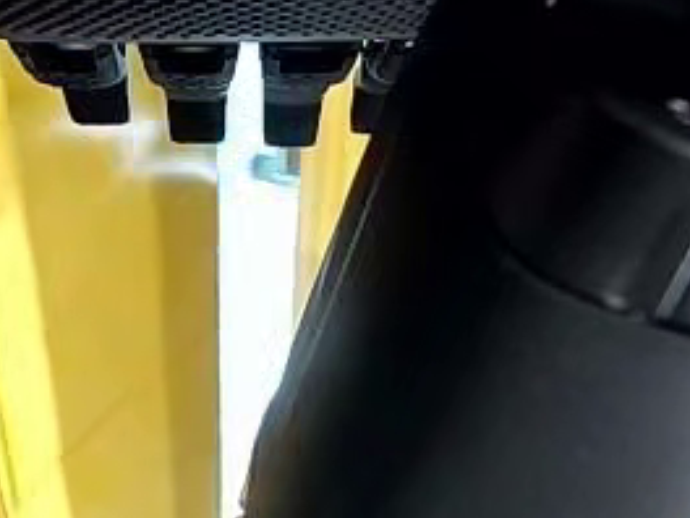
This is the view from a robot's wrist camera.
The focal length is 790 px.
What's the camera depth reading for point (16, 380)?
0.759 m.
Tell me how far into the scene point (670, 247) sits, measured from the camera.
0.051 m.
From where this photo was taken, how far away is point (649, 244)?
0.051 m.
